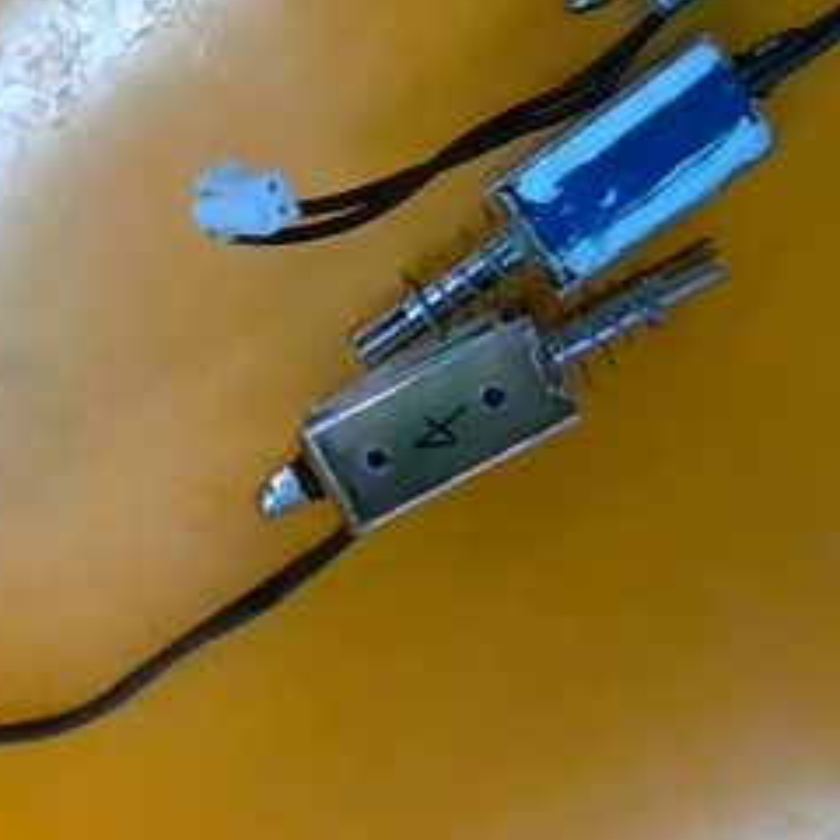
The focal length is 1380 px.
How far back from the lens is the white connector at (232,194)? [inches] roughly 6.6 inches
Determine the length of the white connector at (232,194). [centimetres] roughly 1.2 centimetres
